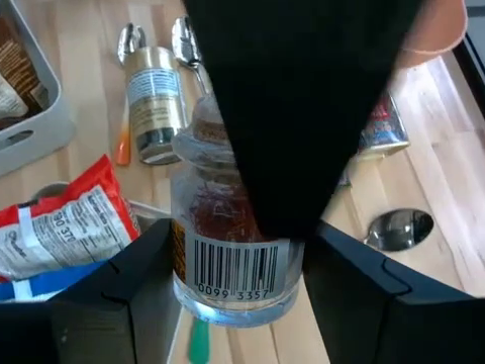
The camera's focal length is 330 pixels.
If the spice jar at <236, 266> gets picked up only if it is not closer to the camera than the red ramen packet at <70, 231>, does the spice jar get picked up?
no
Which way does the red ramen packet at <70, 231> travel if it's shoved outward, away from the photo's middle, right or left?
left
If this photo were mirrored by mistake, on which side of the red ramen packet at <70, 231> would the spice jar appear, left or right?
left
